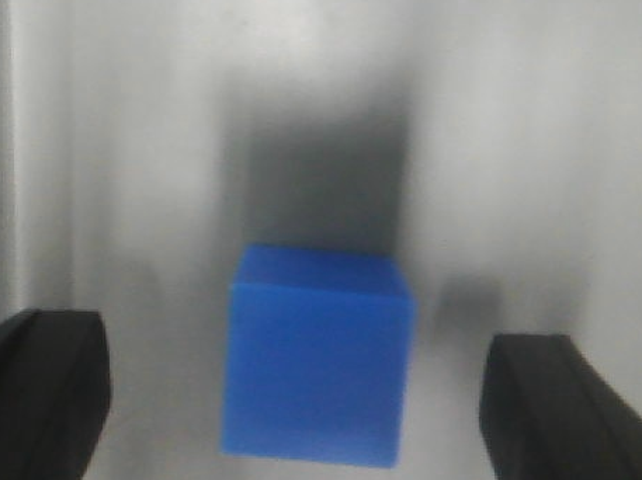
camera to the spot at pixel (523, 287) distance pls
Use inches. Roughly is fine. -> It's about 7 inches away.
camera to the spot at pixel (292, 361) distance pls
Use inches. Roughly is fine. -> It's about 5 inches away.
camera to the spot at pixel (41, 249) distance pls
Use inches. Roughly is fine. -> It's about 6 inches away.
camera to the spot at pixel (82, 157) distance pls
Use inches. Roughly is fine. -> It's about 6 inches away.
